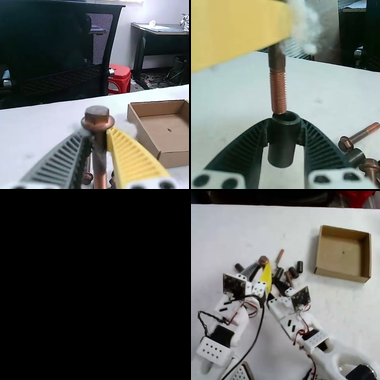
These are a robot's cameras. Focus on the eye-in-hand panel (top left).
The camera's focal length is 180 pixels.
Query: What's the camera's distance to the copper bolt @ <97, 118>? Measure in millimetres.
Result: 109 millimetres
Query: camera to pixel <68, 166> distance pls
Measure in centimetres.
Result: 8.9 centimetres
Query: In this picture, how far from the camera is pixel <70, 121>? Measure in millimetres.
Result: 430 millimetres
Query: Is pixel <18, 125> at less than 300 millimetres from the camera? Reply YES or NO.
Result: NO
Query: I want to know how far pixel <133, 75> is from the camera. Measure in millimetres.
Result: 2509 millimetres
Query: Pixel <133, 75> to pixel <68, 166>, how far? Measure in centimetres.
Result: 250.5 centimetres
